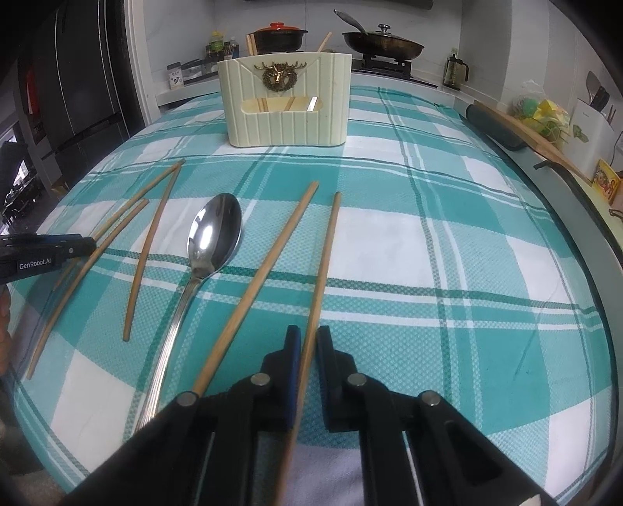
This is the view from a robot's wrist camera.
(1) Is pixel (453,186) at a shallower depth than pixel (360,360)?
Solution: No.
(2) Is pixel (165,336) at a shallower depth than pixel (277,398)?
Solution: No.
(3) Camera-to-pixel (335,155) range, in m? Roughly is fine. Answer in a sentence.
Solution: Seen from the camera, pixel (335,155) lies at a depth of 0.25 metres.
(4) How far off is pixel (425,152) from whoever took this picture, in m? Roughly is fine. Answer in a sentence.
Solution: The distance between the lens and pixel (425,152) is 0.27 metres.
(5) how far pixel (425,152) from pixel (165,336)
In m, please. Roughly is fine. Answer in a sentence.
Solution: Measured in 3D, the distance from pixel (425,152) to pixel (165,336) is 0.35 metres.
